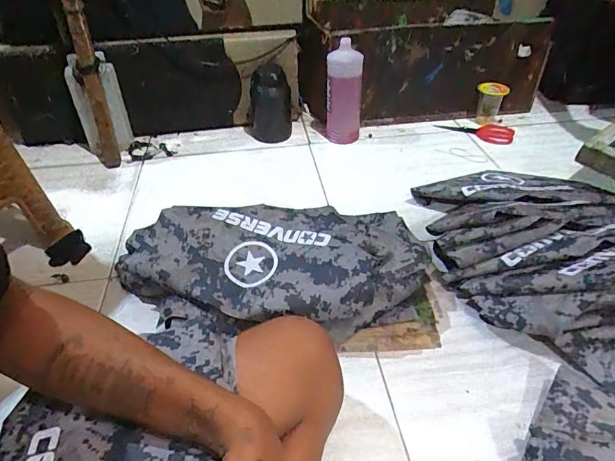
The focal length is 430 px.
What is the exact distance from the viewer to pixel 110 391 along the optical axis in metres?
0.361

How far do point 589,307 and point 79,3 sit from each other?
3.589ft

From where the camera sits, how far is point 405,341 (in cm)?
61.1

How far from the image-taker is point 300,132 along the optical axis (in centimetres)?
114.3

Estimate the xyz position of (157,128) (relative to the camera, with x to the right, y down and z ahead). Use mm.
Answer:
(-429, -292, 1231)

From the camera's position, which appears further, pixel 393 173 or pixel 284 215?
pixel 393 173

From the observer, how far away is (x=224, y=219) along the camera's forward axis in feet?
2.254

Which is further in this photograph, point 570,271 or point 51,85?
point 51,85

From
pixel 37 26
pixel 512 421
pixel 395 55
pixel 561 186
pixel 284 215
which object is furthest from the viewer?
pixel 395 55

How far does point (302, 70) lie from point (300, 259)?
709 mm

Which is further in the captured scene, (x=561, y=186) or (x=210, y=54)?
(x=210, y=54)

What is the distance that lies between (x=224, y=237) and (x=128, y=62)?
0.717 m

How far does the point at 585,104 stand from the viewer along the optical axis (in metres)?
1.319

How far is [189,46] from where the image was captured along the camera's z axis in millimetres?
1052

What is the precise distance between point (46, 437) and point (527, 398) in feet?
1.758

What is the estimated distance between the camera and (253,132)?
3.834ft

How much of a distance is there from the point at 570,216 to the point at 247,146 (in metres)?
0.737

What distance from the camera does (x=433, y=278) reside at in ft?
2.294

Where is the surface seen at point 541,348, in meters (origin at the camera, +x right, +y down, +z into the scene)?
(0.331, 0.166, 0.610)

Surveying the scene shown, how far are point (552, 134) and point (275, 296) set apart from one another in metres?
0.956

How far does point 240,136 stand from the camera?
1142 millimetres

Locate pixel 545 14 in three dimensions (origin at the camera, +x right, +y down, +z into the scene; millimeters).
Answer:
(705, -637, 1276)

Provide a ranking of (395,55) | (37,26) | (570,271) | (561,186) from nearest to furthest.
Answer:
1. (570,271)
2. (561,186)
3. (37,26)
4. (395,55)
